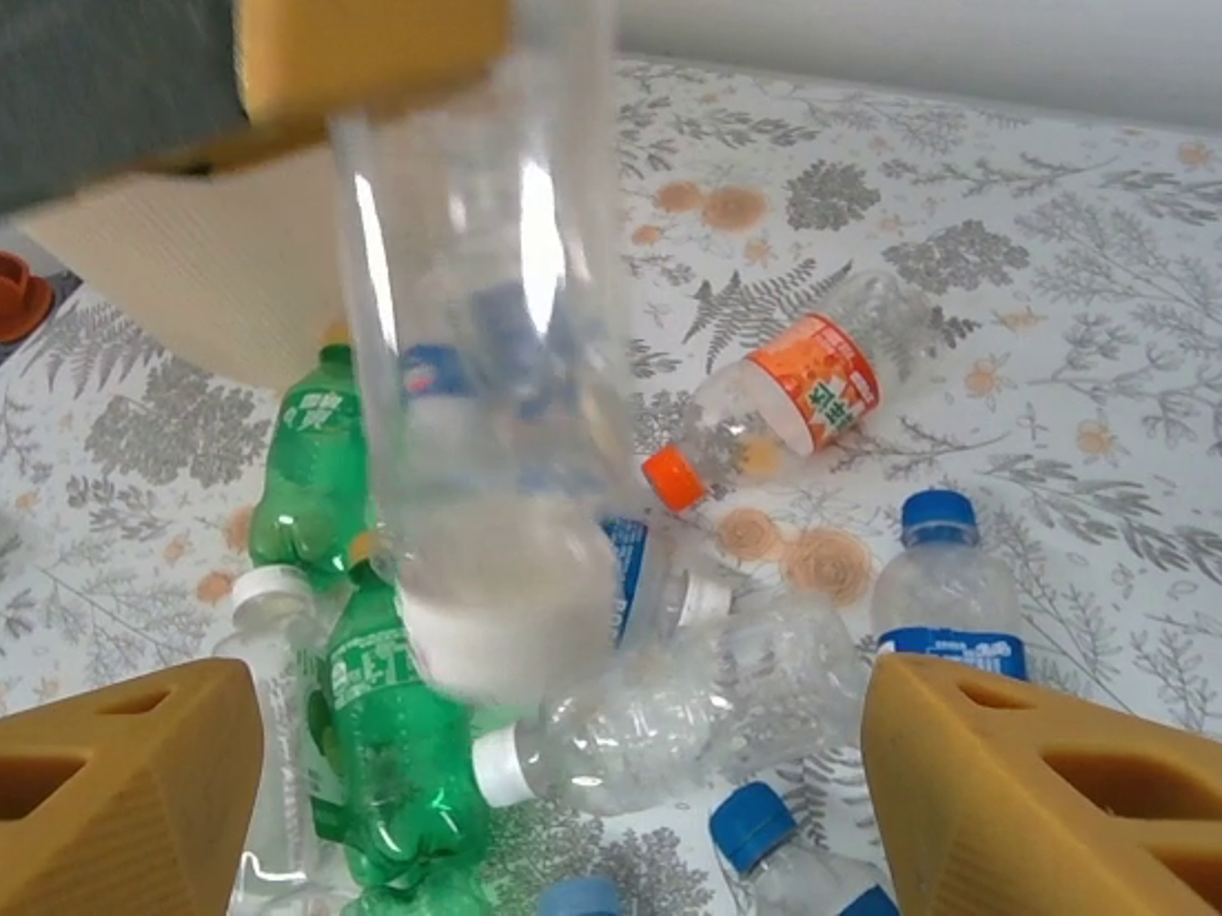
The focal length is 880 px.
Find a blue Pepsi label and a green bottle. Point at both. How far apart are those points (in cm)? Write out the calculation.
Blue Pepsi label: at (994, 650), depth ≈ 32.1 cm
Green bottle: at (418, 810), depth ≈ 35.1 cm
Difference across the image ≈ 23.0 cm
Depth difference = 35.1 - 32.1 = 3.0 cm
Total distance = √(difference across the image² + depth difference²) = √(23.0² + 3.0²) = 23.2 cm
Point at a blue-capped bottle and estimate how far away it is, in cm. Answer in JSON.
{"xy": [945, 595], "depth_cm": 34.0}
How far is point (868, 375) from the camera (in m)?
0.412
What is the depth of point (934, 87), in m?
0.619
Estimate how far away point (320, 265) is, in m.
0.521
